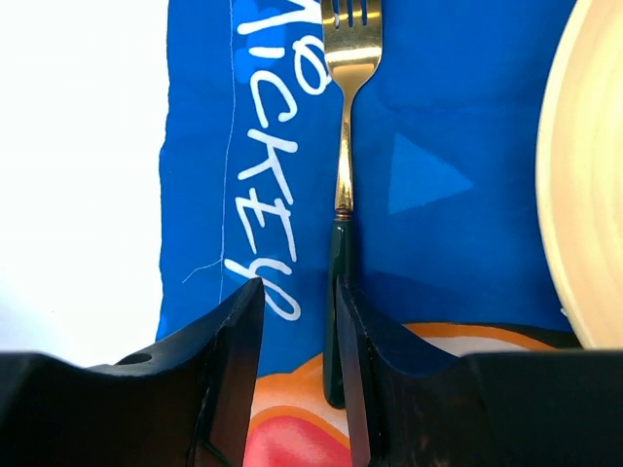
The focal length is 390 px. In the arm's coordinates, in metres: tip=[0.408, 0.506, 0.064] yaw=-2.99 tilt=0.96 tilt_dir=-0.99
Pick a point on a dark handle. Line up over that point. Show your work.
Dark handle: pixel (343, 265)
Spot straight below the gripper: (325, 279)
Offset right in the image: about 0.011 m
Offset up in the image: about 0.006 m
Image right, in the arm's axes = (cos(yaw), sin(yaw)) = (cos(-2.99), sin(-2.99)) = (-0.989, -0.151)
Image up, in the arm's axes = (-sin(yaw), cos(yaw)) = (0.151, -0.989)
Move = offset right * image right + offset up * image up = 0.011 * (-0.989, -0.151) + 0.006 * (0.151, -0.989) = (-0.010, -0.008) m
New position = tip + move = (0.408, 0.506) + (-0.010, -0.008) = (0.398, 0.498) m
Distance to move = sqrt((-0.010)^2 + (-0.008)^2) = 0.013 m
Lined up already (within 0.02 m)? 0.013 < 0.02, so yes
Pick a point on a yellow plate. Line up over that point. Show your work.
Yellow plate: pixel (580, 125)
Spot straight below the gripper: (325, 279)
Offset right in the image: about 0.090 m
Offset up in the image: about 0.049 m
Image right, in the arm's axes = (cos(yaw), sin(yaw)) = (cos(-2.99), sin(-2.99)) = (-0.989, -0.151)
Image up, in the arm's axes = (-sin(yaw), cos(yaw)) = (0.151, -0.989)
Move = offset right * image right + offset up * image up = 0.090 * (-0.989, -0.151) + 0.049 * (0.151, -0.989) = (-0.082, -0.062) m
New position = tip + move = (0.408, 0.506) + (-0.082, -0.062) = (0.326, 0.444) m
Distance to move = sqrt((-0.082)^2 + (-0.062)^2) = 0.103 m
Lined up already (within 0.02 m)? 0.103 >= 0.02, so no
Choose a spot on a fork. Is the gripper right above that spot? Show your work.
Fork: pixel (351, 28)
Spot straight below the gripper: (325, 279)
Offset right in the image: about 0.018 m
Offset up in the image: about 0.097 m
Image right, in the arm's axes = (cos(yaw), sin(yaw)) = (cos(-2.99), sin(-2.99)) = (-0.989, -0.151)
Image up, in the arm's axes = (-sin(yaw), cos(yaw)) = (0.151, -0.989)
Move = offset right * image right + offset up * image up = 0.018 * (-0.989, -0.151) + 0.097 * (0.151, -0.989) = (-0.003, -0.099) m
New position = tip + move = (0.408, 0.506) + (-0.003, -0.099) = (0.405, 0.407) m
Distance to move = sqrt((-0.003)^2 + (-0.099)^2) = 0.099 m
Lined up (within 0.02 m)? 0.099 >= 0.02, so no
